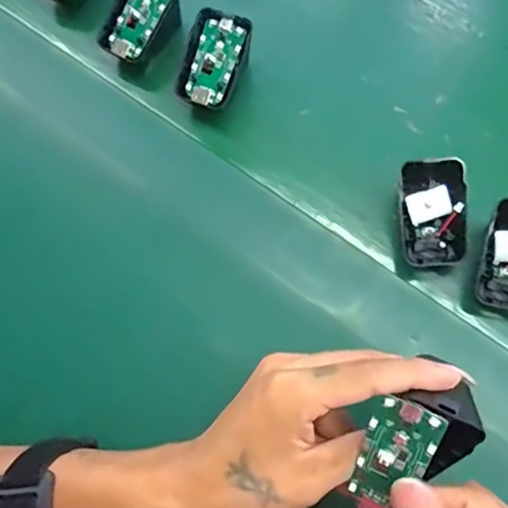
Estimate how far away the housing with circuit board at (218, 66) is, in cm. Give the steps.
Edge pixels: (228, 14), (203, 108)
Actual size: about 7.4 cm
Size in pixels = sqrt((228 - 203)^2 + (108 - 14)^2) = 97 px
Focal length: about 540 px
Distance = focal length * actual size / size in pixels = 540 * 7.4 / 97 = 41.2 cm
